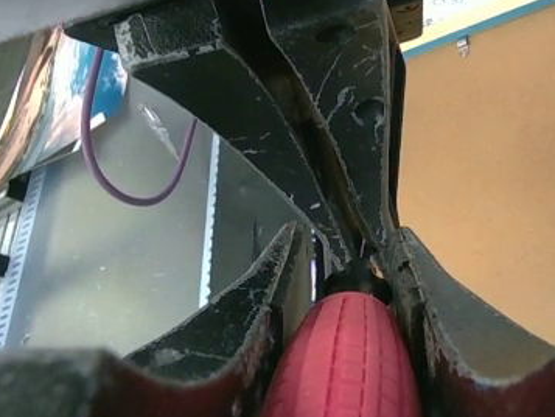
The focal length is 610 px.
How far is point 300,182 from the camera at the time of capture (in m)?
0.16

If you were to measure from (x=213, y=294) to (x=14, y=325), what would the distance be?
34.0cm

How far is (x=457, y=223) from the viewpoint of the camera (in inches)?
15.09

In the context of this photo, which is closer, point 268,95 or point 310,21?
point 310,21

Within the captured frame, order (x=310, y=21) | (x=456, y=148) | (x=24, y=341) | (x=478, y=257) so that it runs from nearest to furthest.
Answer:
(x=310, y=21) < (x=478, y=257) < (x=456, y=148) < (x=24, y=341)

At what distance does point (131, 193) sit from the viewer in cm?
68.2

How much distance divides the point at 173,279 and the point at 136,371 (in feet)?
1.78

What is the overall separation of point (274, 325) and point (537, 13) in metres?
0.39

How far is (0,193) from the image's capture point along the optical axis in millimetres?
873

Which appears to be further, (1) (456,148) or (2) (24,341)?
(2) (24,341)

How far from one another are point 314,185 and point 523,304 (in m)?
0.22

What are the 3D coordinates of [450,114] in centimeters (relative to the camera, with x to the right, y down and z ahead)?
(12.3, -6.7, 42.0)

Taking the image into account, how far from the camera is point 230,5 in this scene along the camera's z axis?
0.405ft

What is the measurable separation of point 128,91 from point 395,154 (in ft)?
2.13

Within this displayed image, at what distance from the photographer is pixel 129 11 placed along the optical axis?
11.7 cm

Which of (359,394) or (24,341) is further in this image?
(24,341)

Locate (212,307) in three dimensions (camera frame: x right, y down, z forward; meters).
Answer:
(-0.010, 0.015, 0.099)

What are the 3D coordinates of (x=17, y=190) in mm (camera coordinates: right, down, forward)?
(-348, -26, 872)

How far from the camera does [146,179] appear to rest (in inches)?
26.31

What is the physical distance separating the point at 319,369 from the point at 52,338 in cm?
65.2

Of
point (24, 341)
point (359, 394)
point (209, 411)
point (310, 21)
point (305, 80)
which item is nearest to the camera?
point (209, 411)

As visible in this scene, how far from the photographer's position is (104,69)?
84.3 centimetres

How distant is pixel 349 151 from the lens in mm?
154
